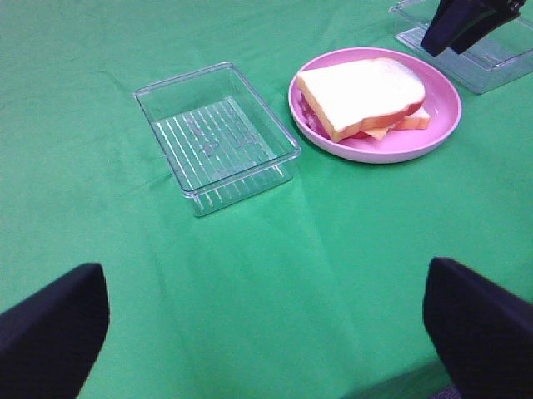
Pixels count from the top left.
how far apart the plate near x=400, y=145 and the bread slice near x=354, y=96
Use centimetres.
8.3 cm
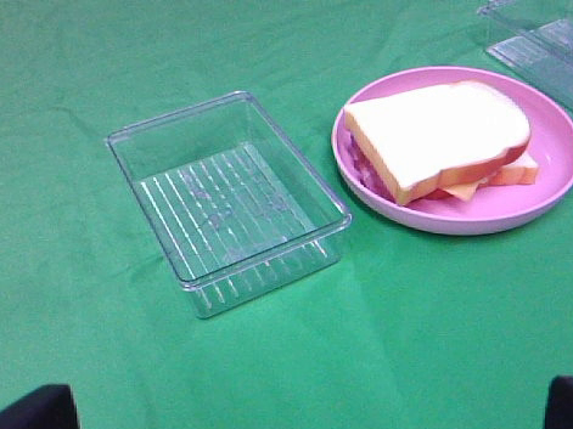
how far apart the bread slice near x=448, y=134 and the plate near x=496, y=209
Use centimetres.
7.6 cm
